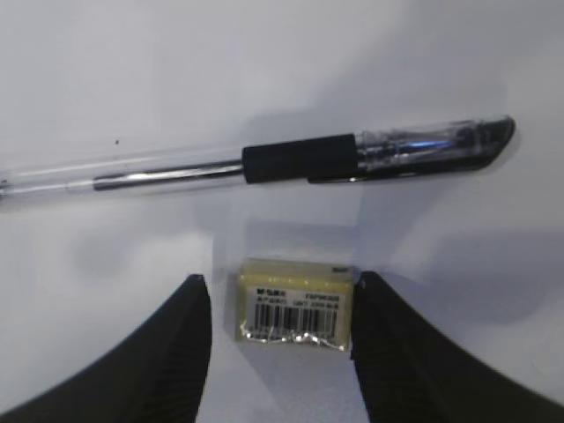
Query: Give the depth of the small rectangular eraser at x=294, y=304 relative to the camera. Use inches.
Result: 4.6
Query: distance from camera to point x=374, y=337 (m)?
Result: 0.098
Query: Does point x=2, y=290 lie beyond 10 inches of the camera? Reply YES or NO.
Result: NO
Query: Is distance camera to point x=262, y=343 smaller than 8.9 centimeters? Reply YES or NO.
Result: NO
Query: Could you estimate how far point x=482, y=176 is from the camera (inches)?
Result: 4.6
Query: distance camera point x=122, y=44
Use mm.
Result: 117
